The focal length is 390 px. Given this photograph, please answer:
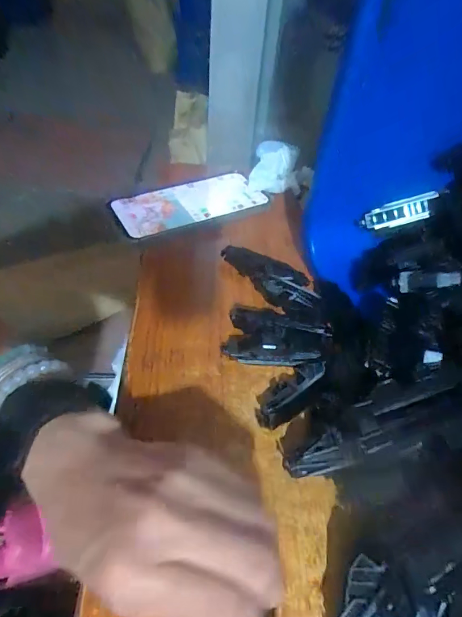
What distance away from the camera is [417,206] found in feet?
1.132

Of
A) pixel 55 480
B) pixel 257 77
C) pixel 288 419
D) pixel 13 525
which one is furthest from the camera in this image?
pixel 257 77

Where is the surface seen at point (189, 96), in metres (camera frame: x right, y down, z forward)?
(-0.056, -0.288, 0.536)

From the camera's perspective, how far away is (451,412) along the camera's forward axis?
214 mm

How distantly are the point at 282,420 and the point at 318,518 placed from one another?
0.198ft

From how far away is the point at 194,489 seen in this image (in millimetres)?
161

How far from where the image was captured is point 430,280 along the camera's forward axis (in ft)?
0.943

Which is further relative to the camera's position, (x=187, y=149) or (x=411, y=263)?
(x=187, y=149)

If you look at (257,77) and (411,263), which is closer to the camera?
(411,263)

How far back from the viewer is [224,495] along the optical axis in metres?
0.165

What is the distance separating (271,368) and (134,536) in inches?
6.51

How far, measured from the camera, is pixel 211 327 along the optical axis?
310 mm

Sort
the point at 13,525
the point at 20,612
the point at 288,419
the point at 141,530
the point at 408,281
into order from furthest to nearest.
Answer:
the point at 20,612, the point at 13,525, the point at 408,281, the point at 288,419, the point at 141,530

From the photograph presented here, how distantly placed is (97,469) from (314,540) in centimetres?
12.4

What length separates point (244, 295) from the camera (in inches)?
13.49

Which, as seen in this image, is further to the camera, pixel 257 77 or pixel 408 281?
pixel 257 77

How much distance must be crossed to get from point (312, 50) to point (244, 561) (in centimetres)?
68.5

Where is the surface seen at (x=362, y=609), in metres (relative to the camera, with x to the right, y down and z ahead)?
(0.059, 0.135, 0.177)

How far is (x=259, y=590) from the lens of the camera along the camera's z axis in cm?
14.5

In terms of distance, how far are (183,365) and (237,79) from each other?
40.4cm

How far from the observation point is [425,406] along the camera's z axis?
0.729ft

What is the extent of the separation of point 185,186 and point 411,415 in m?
0.332

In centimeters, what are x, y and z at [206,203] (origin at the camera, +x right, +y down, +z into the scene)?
(-2.6, -11.2, 41.9)
